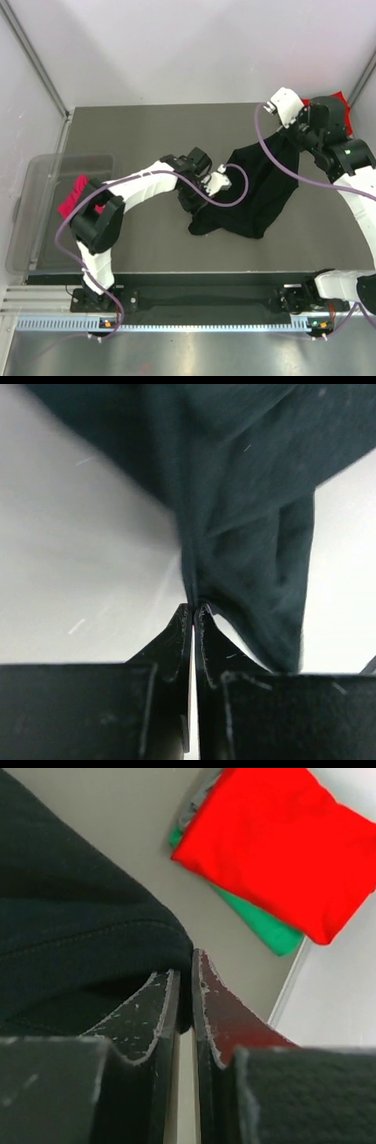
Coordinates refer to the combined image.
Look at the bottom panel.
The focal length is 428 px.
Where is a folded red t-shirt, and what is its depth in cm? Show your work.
Pixel: (279, 842)
Endpoints: (212, 784), (355, 912)
Span in the image = sqrt((355 - 212)^2 + (912 - 784)^2) = 192 px
Physical span ≈ 22.3 cm
Distance = focal length * physical span / span in the image = 428 * 22.3 / 192 = 49.7 cm
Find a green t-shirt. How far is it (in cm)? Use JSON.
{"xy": [262, 924], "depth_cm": 54.0}
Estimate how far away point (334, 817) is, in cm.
51.4
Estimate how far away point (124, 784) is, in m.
0.468
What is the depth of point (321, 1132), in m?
0.030
